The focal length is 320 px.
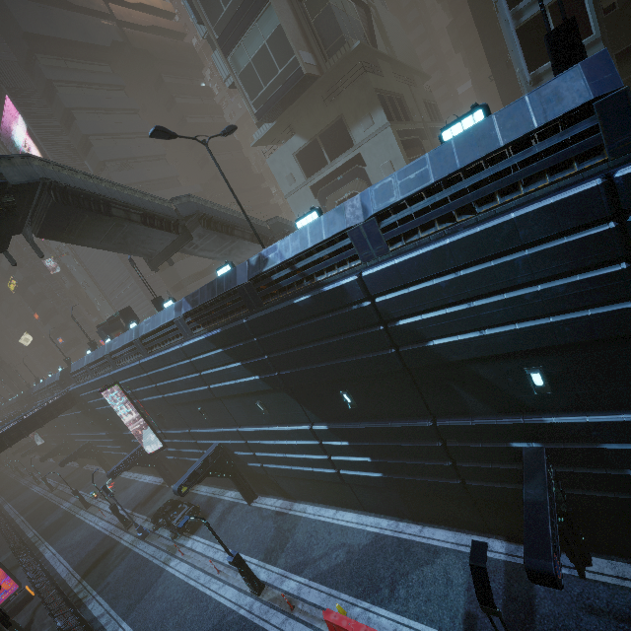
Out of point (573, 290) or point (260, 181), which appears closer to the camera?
point (573, 290)

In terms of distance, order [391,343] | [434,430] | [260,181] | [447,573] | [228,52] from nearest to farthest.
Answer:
[391,343], [434,430], [447,573], [228,52], [260,181]

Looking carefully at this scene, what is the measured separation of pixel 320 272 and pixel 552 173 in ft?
22.6

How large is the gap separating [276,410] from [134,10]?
58.8 meters

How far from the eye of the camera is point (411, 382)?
11.1 meters

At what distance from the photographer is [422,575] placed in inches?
497

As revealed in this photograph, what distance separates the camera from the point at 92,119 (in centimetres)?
3625

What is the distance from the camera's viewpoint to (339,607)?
12.6 meters

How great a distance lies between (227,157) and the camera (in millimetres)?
51500

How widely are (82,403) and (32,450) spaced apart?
3883 cm

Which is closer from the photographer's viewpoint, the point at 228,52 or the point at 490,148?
the point at 490,148

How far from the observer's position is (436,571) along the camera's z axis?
41.0 feet

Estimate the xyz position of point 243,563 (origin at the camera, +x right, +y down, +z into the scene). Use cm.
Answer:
(-345, 1182, 1504)

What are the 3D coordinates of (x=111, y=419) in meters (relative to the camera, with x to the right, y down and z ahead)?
(-20.22, 10.33, 31.33)

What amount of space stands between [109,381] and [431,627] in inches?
1028

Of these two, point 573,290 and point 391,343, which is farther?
point 391,343

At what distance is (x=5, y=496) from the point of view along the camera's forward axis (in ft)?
183

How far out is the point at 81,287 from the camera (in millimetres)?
53250

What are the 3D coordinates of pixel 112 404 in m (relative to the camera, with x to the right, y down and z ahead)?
(-18.43, 8.12, 28.70)

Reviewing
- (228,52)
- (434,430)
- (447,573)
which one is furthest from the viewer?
(228,52)

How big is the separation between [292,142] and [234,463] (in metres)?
27.4

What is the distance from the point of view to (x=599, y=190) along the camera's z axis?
6332mm

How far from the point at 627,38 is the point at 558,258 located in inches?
663
